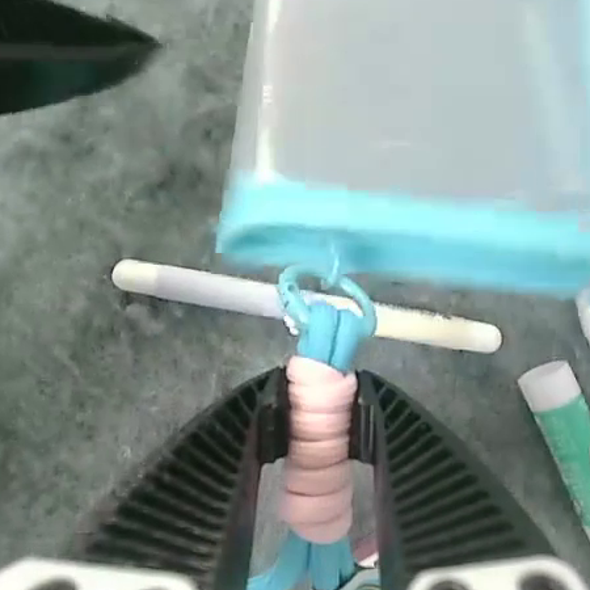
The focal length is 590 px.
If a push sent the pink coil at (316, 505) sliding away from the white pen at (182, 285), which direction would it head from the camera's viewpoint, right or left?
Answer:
Right
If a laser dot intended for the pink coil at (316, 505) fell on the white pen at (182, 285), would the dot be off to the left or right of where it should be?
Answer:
Left
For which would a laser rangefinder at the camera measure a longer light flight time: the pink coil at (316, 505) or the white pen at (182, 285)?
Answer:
The white pen
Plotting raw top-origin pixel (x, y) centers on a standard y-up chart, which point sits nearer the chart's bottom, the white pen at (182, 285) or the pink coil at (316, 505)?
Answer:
The white pen
